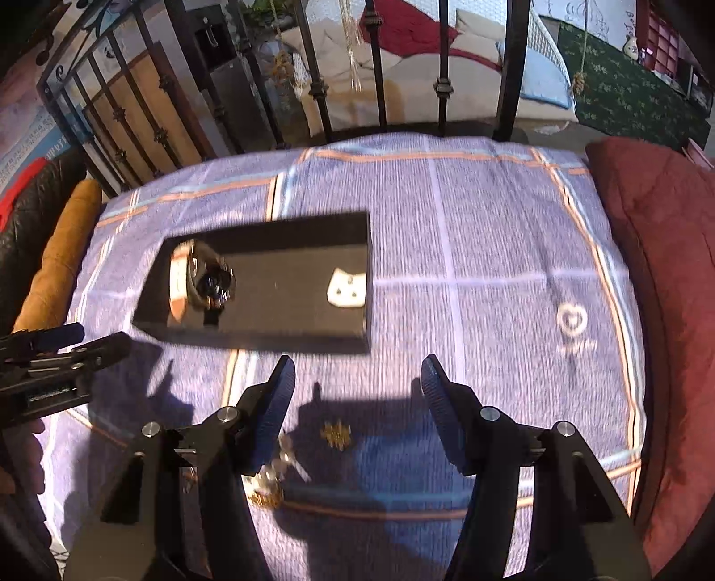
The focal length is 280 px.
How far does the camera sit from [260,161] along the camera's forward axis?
13.02 inches

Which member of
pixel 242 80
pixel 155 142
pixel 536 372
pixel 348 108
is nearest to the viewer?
pixel 536 372

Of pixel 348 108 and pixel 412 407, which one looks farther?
pixel 348 108

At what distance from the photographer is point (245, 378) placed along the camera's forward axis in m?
0.18

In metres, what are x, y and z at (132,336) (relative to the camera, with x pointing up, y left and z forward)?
(-0.049, 0.228, 0.210)

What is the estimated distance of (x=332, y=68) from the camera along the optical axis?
855 mm

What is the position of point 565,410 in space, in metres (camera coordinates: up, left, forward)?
(-0.084, -0.144, 0.134)

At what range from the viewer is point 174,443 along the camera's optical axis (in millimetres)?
62

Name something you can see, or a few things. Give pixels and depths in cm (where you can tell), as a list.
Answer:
- bead bracelet (273, 474)
- dark red cushion (662, 268)
- gold brooch (336, 435): 15.8 cm
- beige strap (179, 282): 16.9 cm
- white earring card (346, 288): 20.4 cm
- black tray (286, 331)

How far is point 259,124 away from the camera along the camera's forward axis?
1.12 meters

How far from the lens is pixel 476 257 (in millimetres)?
208

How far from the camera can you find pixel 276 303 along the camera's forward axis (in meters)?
0.21

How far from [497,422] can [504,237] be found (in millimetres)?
184

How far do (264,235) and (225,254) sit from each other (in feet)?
0.18

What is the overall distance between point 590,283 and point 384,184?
0.702 feet

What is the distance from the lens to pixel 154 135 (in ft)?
1.59

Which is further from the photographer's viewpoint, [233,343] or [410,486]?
[233,343]

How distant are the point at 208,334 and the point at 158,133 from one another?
673mm
